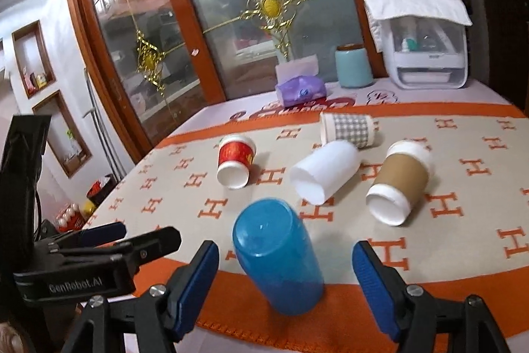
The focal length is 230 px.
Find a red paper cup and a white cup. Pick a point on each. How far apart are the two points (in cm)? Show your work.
Red paper cup: pixel (237, 150), depth: about 38.7 cm
White cup: pixel (323, 172), depth: about 28.6 cm
Gap across the image: about 13.6 cm
Depth gap = 38.7 - 28.6 = 10.1 cm
Distance = sqrt(gap across the image^2 + depth gap^2) = sqrt(13.6^2 + 10.1^2) = 16.9 cm
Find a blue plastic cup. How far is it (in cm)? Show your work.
Location: (270, 238)
Edge pixels: (250, 277), (309, 237)
Size in the image = sqrt((309 - 250)^2 + (277 - 237)^2) = 71 px
Actual size: about 5.4 cm
Depth = focal length * actual size / size in the image = 230 * 5.4 / 71 = 17.5 cm
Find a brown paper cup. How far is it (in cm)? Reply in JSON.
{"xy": [402, 179], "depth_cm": 22.9}
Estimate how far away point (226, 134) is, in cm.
61.0
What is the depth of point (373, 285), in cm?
9.2
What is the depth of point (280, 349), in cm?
17.6
